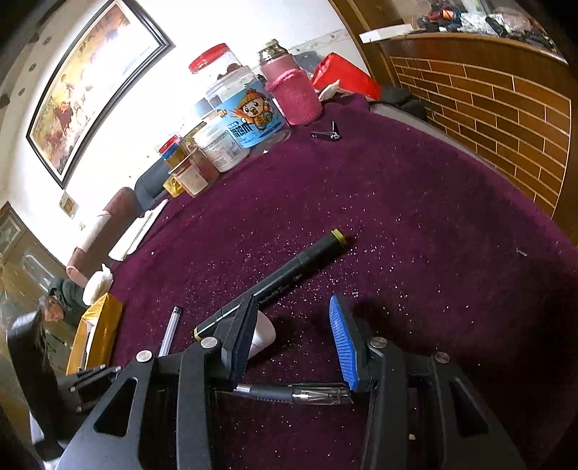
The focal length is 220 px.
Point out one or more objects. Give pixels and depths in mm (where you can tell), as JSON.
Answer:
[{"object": "bottle", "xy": [263, 332], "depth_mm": 129}, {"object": "gel pen", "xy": [289, 394], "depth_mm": 103}, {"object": "brick-patterned wooden wall", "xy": [506, 119]}, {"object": "person", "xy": [50, 310]}]

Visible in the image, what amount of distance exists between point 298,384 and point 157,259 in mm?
343

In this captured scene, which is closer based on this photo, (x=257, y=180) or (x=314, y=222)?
(x=314, y=222)

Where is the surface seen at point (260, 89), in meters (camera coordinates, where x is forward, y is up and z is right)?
(0.311, 0.265, -0.051)

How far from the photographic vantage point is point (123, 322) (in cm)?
28.6

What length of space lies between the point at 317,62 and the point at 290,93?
3.914 ft

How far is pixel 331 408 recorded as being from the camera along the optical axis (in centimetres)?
9.6

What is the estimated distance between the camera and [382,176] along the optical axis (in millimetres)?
183

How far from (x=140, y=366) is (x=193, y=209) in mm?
377

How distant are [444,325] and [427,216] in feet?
0.250

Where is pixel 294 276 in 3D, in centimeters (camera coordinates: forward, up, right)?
(16.0, -2.2, 0.3)

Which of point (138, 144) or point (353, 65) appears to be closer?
point (353, 65)

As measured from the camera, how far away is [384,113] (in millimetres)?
261

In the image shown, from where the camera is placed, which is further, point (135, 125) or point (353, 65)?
point (135, 125)

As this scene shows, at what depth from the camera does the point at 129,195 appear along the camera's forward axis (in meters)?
1.582

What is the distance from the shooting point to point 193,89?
122.4 centimetres

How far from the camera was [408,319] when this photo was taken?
10.7 cm

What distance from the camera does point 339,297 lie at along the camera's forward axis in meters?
0.113
